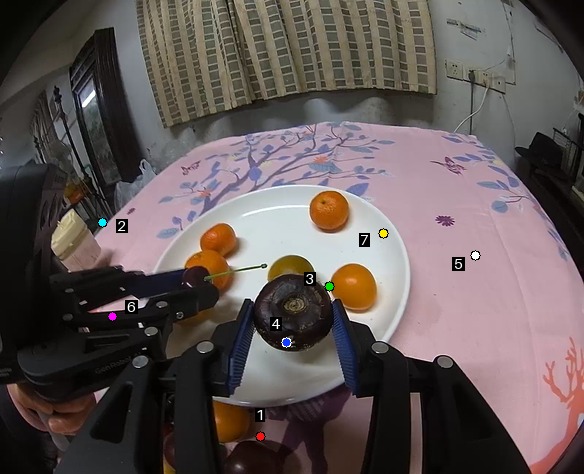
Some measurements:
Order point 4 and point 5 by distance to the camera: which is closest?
point 4

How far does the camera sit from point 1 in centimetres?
11.9

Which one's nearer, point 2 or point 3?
point 3

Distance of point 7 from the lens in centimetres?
20.8

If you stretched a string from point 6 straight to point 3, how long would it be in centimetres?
17.1

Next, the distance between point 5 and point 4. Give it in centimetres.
22.1

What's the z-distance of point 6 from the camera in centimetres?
8.5

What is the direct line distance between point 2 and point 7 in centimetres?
237.0

